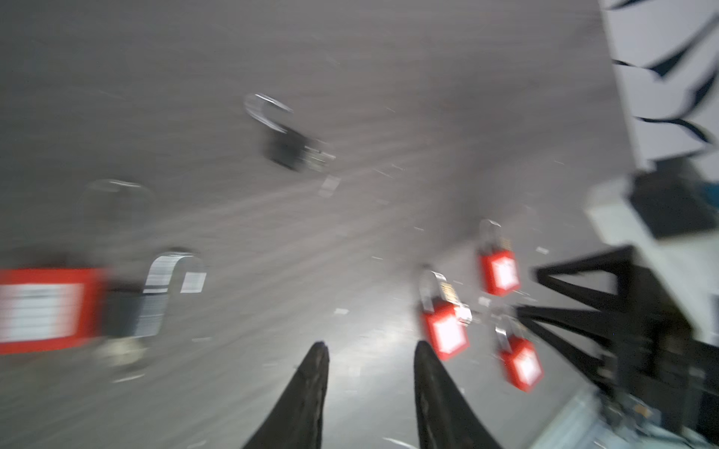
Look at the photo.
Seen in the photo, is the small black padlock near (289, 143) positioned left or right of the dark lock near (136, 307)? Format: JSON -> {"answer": "right"}
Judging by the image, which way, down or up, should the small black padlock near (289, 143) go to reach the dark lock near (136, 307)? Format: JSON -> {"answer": "down"}
